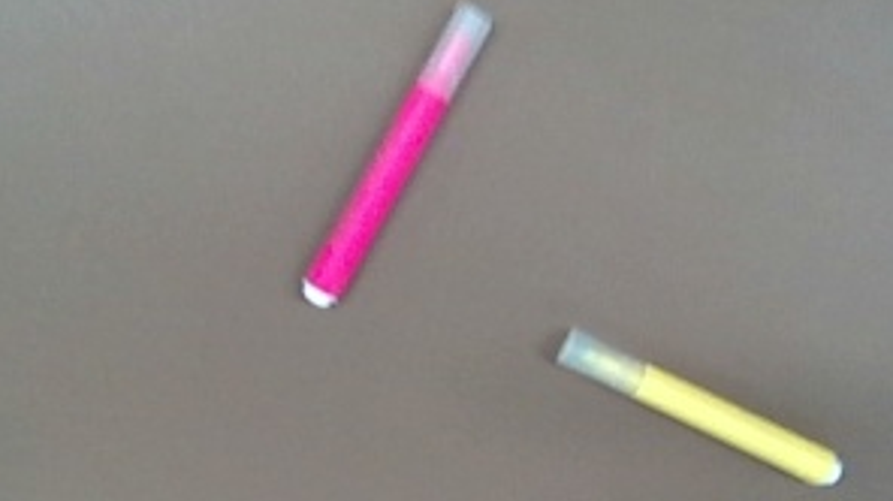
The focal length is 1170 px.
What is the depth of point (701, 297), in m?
0.491
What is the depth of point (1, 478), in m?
0.505
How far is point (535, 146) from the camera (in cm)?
47.7
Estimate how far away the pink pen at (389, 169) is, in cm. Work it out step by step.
Actual span ≈ 13.4 cm
Endpoints: (313, 304), (480, 10)
Span in pixels = √((480 - 313)² + (304 - 10)²) = 338 px
Distance = focal length · actual span / span in pixels = 1170 · 13.4 / 338 = 46.4 cm
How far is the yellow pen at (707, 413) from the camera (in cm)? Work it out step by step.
Actual span ≈ 13.4 cm
Endpoints: (563, 344), (840, 477)
Span in pixels = √((840 - 563)² + (477 - 344)²) = 307 px
Distance = focal length · actual span / span in pixels = 1170 · 13.4 / 307 = 51.1 cm
